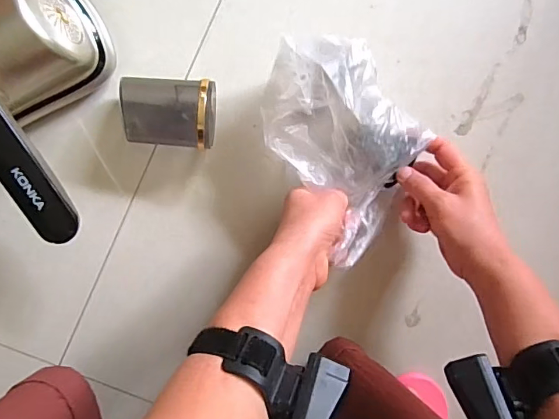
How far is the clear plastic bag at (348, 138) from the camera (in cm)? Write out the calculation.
Edge pixels: (285, 37), (386, 217)
Actual size ≈ 18.8 cm
Size in the image = √((386 − 285)² + (217 − 37)²) = 206 px
Focal length ≈ 470 px
Depth = focal length × actual size ÷ size in the image = 470 × 18.8 ÷ 206 = 42.9 cm
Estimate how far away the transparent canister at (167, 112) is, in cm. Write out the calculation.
Edge pixels: (120, 111), (216, 111)
Actual size ≈ 9.1 cm
Size in the image = 216 − 120 = 96 px
Depth = focal length × actual size ÷ size in the image = 470 × 9.1 ÷ 96 = 44.6 cm
